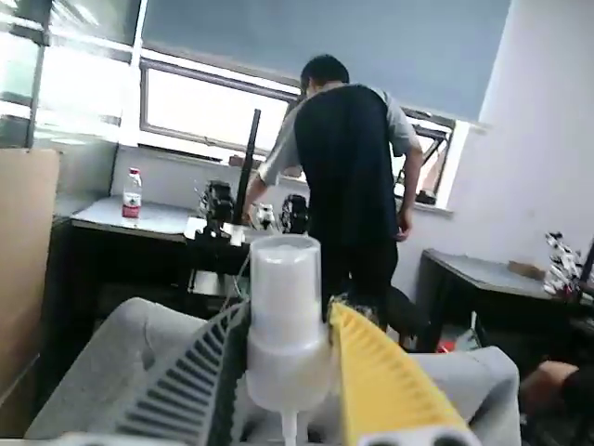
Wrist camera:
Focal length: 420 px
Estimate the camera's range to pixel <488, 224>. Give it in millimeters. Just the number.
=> 2317
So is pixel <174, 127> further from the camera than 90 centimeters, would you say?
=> yes
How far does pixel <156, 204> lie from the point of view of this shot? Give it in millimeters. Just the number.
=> 1997
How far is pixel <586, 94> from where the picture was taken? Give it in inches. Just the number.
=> 87.9
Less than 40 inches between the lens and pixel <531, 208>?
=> no
